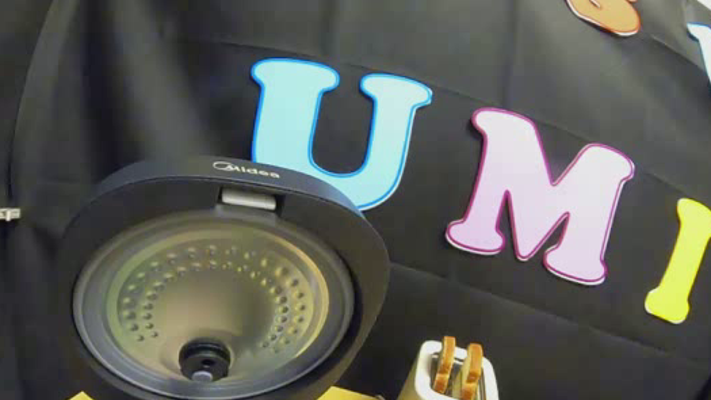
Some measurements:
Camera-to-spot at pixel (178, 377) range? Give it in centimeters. 31.0
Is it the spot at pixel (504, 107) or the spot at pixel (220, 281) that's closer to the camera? spot at pixel (220, 281)
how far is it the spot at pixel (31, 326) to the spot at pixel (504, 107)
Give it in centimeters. 115.7
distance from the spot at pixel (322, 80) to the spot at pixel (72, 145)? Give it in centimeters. 56.0
